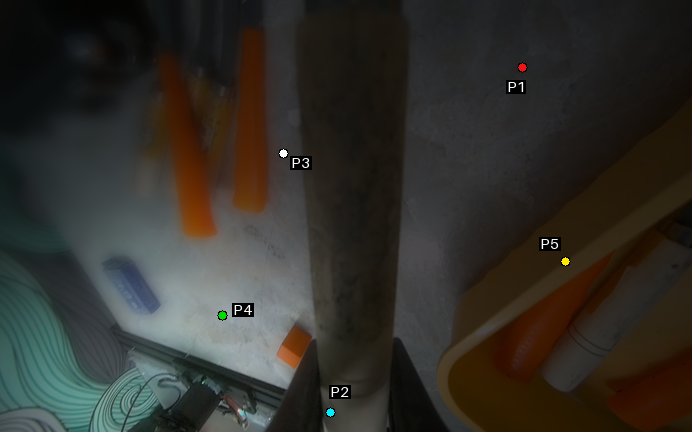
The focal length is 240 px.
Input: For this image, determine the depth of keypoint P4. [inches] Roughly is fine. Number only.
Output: 15
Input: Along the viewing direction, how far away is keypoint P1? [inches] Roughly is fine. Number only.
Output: 6
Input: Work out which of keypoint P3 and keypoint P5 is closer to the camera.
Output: keypoint P5
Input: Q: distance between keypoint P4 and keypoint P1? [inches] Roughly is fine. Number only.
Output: 18
